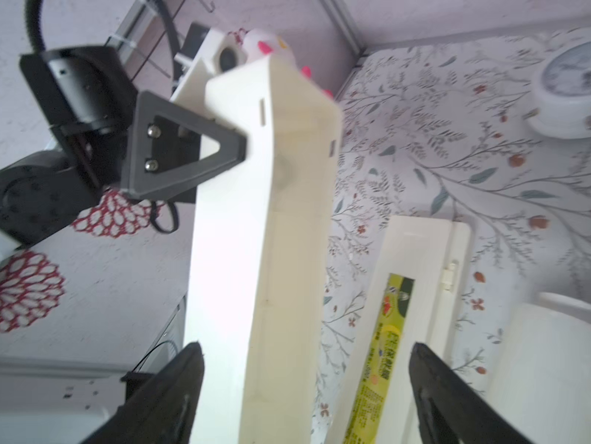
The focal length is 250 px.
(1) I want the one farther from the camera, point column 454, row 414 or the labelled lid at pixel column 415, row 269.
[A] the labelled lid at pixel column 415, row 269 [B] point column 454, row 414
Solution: A
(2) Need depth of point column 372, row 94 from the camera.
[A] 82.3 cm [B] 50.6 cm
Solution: B
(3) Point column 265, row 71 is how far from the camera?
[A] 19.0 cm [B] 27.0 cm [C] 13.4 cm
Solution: C
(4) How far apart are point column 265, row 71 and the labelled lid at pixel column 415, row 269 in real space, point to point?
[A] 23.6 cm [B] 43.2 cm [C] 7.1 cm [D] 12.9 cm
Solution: A
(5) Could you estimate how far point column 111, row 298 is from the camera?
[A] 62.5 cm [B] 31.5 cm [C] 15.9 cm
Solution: A
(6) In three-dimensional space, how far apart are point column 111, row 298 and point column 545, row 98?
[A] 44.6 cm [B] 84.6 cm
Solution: B
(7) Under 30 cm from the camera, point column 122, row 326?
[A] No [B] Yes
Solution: A
